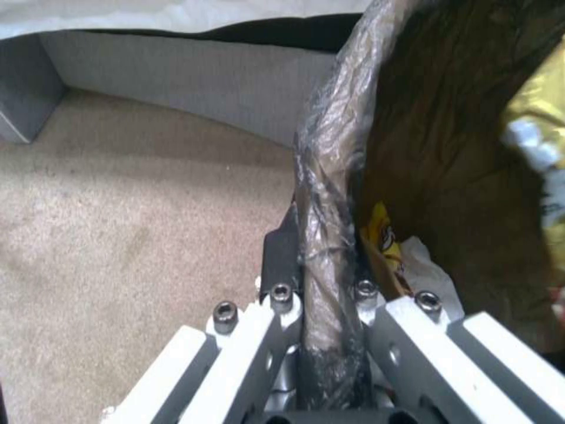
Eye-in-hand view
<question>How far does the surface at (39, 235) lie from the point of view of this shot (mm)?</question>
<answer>I'd estimate 514mm.</answer>
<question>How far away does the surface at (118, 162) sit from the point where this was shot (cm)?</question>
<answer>It's about 58.9cm away.</answer>
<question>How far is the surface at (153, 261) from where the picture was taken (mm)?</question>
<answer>It's 503mm away.</answer>
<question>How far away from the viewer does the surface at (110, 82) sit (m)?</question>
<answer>Maybe 0.638m.</answer>
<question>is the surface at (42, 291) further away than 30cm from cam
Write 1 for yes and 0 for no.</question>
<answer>1</answer>
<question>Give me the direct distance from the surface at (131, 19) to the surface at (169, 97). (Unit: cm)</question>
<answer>They're about 23.0cm apart.</answer>
